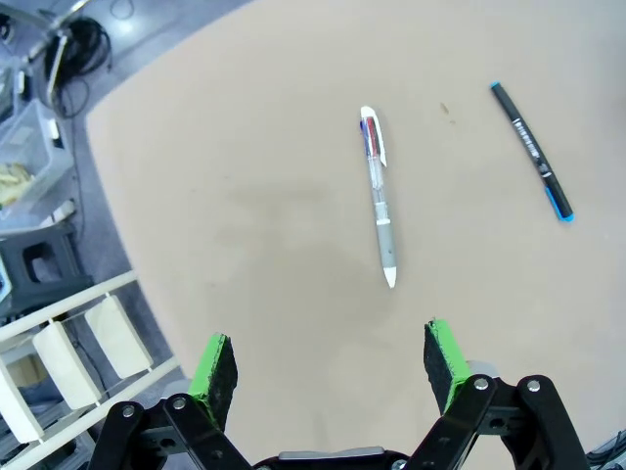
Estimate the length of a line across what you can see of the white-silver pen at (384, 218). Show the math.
True size ≈ 14.2 cm
Edge pixels: (367, 106), (395, 284)
Size in the image = √((395 - 367)² + (284 - 106)²) = 180 px
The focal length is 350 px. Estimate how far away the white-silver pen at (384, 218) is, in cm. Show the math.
Depth = focal length × true size / size in the image = 350 × 14.2 / 180 = 27.6 cm
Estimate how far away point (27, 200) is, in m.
1.317
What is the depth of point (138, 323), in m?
1.353
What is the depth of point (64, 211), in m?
1.324
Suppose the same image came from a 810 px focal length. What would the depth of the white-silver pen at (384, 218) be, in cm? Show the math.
Depth = focal length × true size / size in the image = 810 × 14.2 / 180 = 63.9 cm
